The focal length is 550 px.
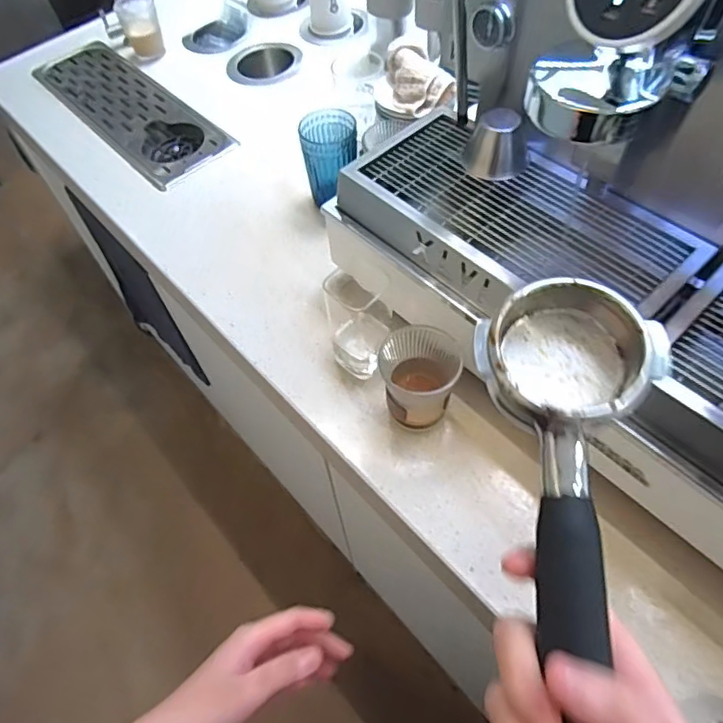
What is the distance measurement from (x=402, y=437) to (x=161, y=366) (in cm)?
123.3

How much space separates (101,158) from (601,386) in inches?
35.98

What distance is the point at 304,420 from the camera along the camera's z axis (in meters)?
0.644

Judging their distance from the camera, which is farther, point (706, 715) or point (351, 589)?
point (351, 589)

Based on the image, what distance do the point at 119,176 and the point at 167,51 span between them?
0.355 metres

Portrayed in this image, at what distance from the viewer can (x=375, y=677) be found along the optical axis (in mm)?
1216

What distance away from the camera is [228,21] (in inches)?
41.79

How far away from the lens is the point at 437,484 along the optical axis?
1.924ft

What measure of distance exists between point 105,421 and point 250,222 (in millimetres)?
1037

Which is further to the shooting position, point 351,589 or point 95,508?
point 95,508

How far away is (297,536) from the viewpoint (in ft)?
4.435

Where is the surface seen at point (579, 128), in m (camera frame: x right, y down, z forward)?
(0.158, -0.169, 0.401)

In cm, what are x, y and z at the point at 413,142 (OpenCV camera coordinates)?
(5.9, -25.3, 62.8)

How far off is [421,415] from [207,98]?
0.760 metres

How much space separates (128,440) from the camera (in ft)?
5.001

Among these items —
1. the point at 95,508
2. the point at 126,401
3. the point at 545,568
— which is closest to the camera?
the point at 545,568

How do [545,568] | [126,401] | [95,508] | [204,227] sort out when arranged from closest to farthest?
[545,568]
[204,227]
[95,508]
[126,401]

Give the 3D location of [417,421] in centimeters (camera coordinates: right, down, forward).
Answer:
(5.9, 6.4, 58.4)

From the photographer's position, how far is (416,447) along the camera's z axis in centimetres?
61.0

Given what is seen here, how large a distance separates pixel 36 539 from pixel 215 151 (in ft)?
3.747

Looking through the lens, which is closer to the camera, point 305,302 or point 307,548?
point 305,302

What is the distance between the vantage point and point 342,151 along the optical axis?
2.399 feet

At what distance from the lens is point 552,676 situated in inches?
8.44
